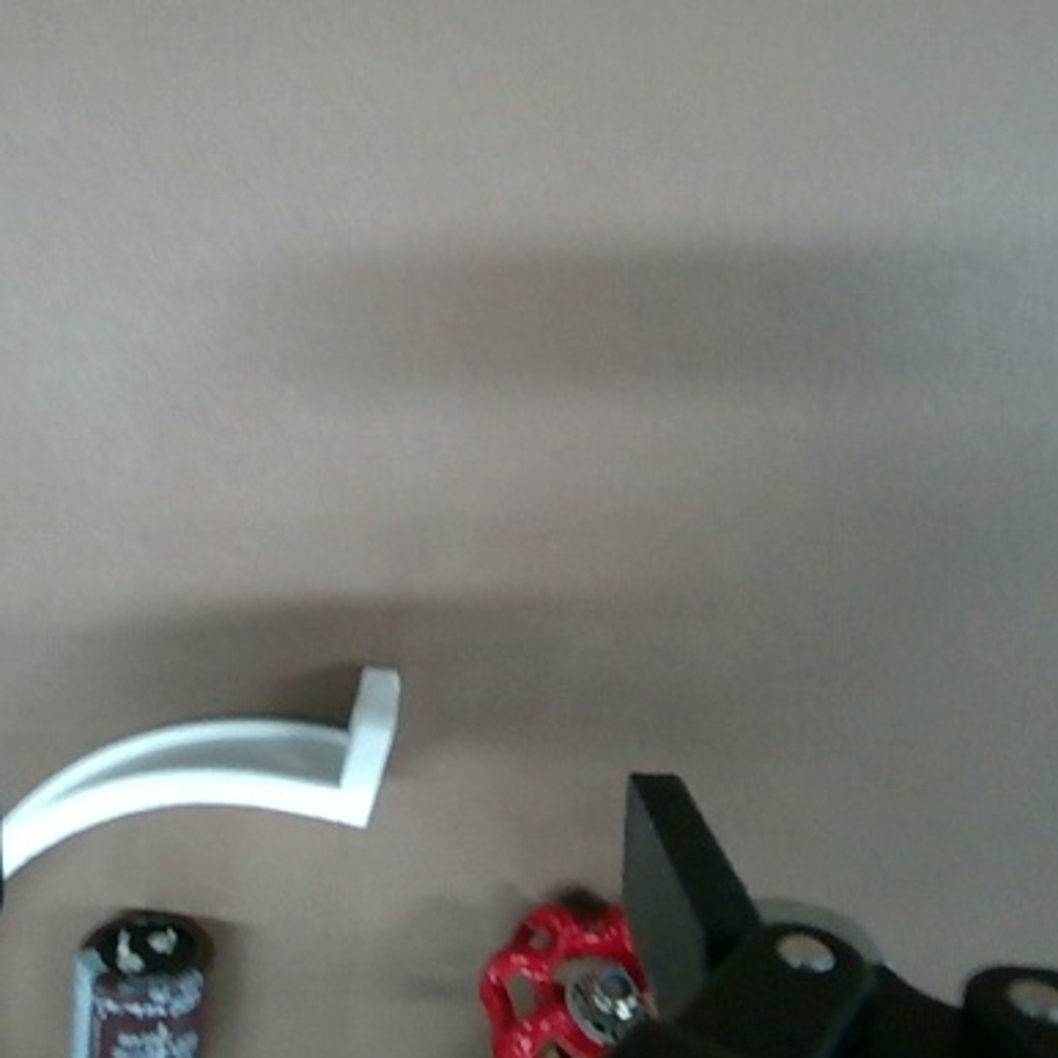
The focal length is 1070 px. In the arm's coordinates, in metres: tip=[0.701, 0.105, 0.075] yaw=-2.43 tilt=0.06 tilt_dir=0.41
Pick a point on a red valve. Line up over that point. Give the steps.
Red valve: pixel (568, 999)
Going straight down, the gripper lands at: (351, 685)
Error right in the picture ≈ 0.046 m
Error up in the picture ≈ -0.060 m
Picture right, in the arm's axes = (cos(yaw), sin(yaw)) = (cos(-2.43), sin(-2.43)) = (-0.757, -0.653)
Picture up, in the arm's axes = (-sin(yaw), cos(yaw)) = (0.653, -0.757)
Move = error right × picture right + error up × picture up = 0.046 × (-0.757, -0.653) + (-0.060) × (0.653, -0.757) = (-0.074, 0.015) m
Target = tip + move = (0.701, 0.105) + (-0.074, 0.015) = (0.627, 0.120) m
Length of the move = √((-0.074)² + 0.015²) = 0.076 m
Lined up to begin with (within 0.02 m)? 0.076 ≥ 0.02, so no
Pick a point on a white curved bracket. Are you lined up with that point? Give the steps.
White curved bracket: pixel (212, 771)
Going straight down, the gripper lands at: (351, 685)
Error right in the picture ≈ -0.027 m
Error up in the picture ≈ -0.013 m
Picture right, in the arm's axes = (cos(yaw), sin(yaw)) = (cos(-2.43), sin(-2.43)) = (-0.757, -0.653)
Picture up, in the arm's axes = (-sin(yaw), cos(yaw)) = (0.653, -0.757)
Move = error right × picture right + error up × picture up = -0.027 × (-0.757, -0.653) + (-0.013) × (0.653, -0.757) = (0.012, 0.027) m
Target = tip + move = (0.701, 0.105) + (0.012, 0.027) = (0.713, 0.132) m
Length of the move = √(0.012² + 0.027²) = 0.030 m
Lined up (within 0.02 m)? 0.030 ≥ 0.02, so no
